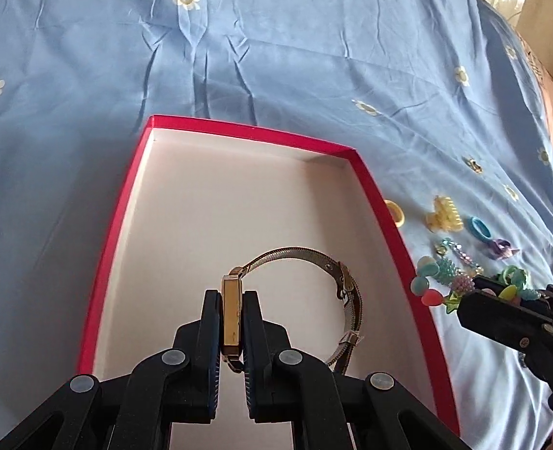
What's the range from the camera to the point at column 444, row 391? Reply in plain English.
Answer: From the lens, the point at column 444, row 391 is about 6.1 in away.
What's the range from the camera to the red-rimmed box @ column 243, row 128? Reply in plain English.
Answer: From the lens, the red-rimmed box @ column 243, row 128 is about 10.6 in away.
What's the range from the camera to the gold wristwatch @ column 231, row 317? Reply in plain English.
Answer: From the lens, the gold wristwatch @ column 231, row 317 is about 4.0 in away.
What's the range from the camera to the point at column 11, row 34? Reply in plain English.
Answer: From the lens, the point at column 11, row 34 is about 9.8 in away.
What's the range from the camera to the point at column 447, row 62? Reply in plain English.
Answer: From the lens, the point at column 447, row 62 is about 20.0 in away.
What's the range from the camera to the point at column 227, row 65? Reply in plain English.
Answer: From the lens, the point at column 227, row 65 is about 15.6 in away.
